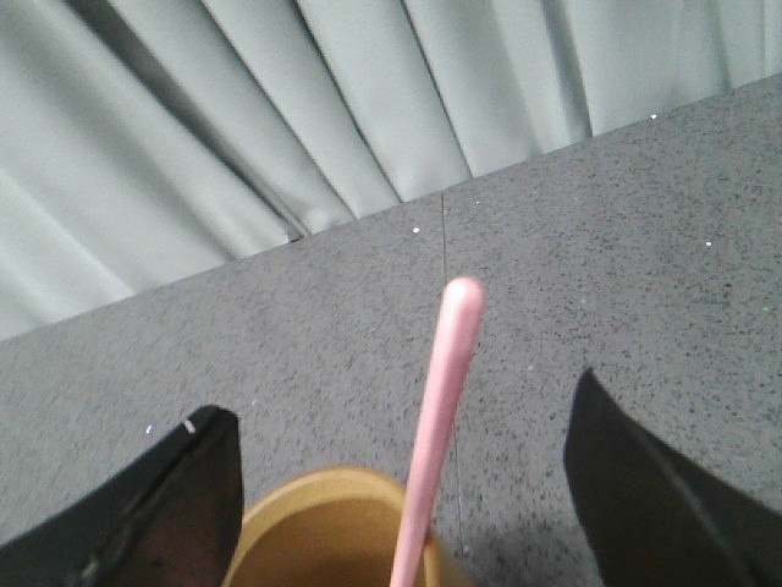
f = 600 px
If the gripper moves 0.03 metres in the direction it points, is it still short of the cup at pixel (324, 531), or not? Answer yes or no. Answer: yes
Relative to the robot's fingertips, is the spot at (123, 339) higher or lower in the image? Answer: higher
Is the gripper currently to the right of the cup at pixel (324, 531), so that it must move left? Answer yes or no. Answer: yes
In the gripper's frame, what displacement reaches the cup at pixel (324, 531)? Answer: 0.026 metres to the left / 0.089 metres down / 0.072 metres forward
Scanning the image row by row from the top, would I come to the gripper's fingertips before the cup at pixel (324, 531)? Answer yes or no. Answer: yes
